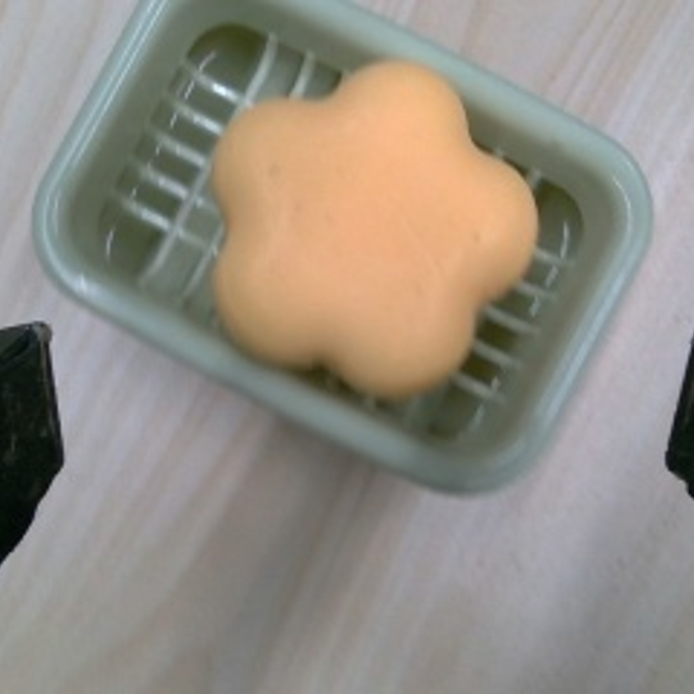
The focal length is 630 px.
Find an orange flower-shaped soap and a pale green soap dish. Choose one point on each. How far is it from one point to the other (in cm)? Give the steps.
Orange flower-shaped soap: at (383, 218), depth: about 11.7 cm
Pale green soap dish: at (212, 53), depth: about 15.7 cm
Gap across the image: about 6.3 cm
Depth gap = 15.7 - 11.7 = 4.0 cm
Total distance = sqrt(gap across the image^2 + depth gap^2) = sqrt(6.3^2 + 4.0^2) = 7.5 cm
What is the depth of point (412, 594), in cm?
16.4
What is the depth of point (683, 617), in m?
0.163
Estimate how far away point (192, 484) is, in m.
0.165
